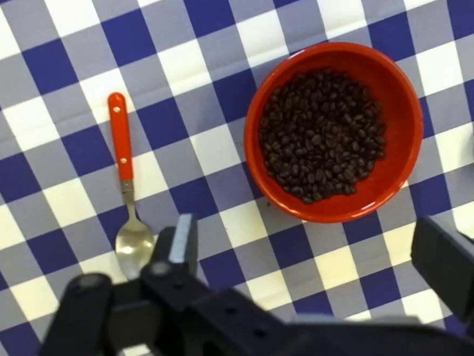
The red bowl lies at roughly 0.37 meters from the camera.
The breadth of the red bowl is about 0.16 meters.
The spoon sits 0.40 meters from the camera.
